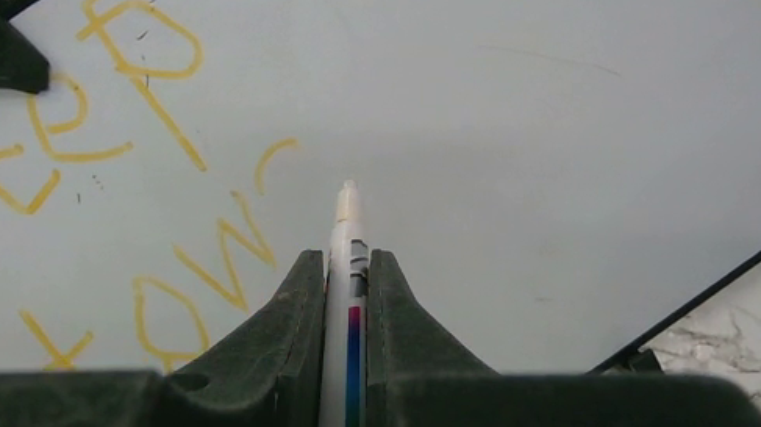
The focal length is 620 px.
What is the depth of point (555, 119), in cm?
29.9
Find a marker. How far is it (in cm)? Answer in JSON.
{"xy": [339, 291], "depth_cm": 13.0}
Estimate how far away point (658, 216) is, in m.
0.311
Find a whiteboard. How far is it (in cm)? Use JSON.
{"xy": [483, 14], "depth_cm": 29.0}
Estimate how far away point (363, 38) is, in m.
0.278
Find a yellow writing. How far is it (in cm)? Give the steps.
Pixel: (139, 74)
Opposite edges: (138, 90), (195, 37)
Apparent span = sqrt((195 - 138)**2 + (90 - 37)**2) = 78 px
Physical span ~ 3.2 cm
Distance from the camera = focal length * physical span / apparent span = 620 * 3.2 / 78 = 25.4 cm
